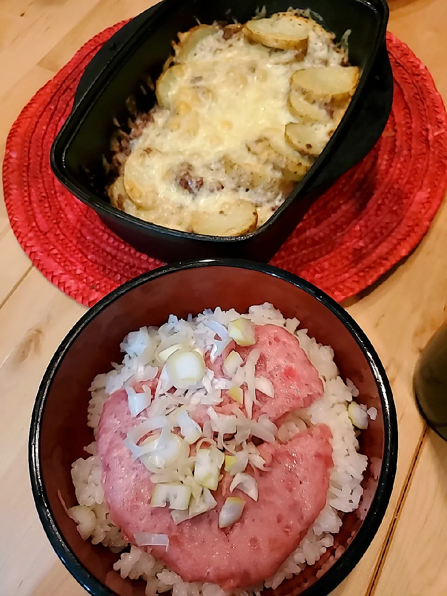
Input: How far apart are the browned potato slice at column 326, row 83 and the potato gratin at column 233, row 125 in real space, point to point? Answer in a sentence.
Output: They're about 2.6 inches apart.
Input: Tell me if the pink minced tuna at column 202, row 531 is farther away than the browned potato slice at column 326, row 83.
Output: No.
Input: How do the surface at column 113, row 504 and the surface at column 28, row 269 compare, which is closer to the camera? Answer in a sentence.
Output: That's the surface at column 113, row 504.
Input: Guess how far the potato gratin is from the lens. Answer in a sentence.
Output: It's roughly 20.3 inches from the lens.
